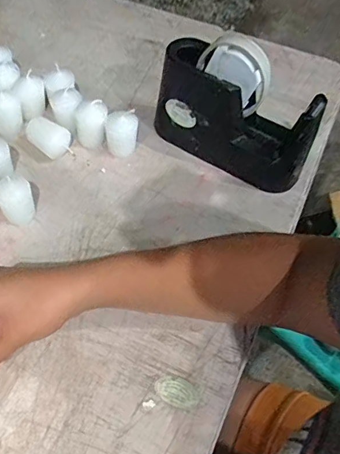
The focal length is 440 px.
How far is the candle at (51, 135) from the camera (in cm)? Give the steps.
Edges: (28, 121), (67, 151)
Actual size ≈ 5.9 cm
Size in the image = √((67 − 28)² + (151 − 121)²) = 49 px
Distance from the camera = focal length × actual size / size in the image = 440 × 5.9 / 49 = 53.0 cm
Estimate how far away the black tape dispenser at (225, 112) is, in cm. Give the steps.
Edges: (162, 70), (312, 146)
Actual size ≈ 18.5 cm
Size in the image = √((312 − 162)² + (146 − 70)²) = 168 px
Distance from the camera = focal length × actual size / size in the image = 440 × 18.5 / 168 = 48.5 cm
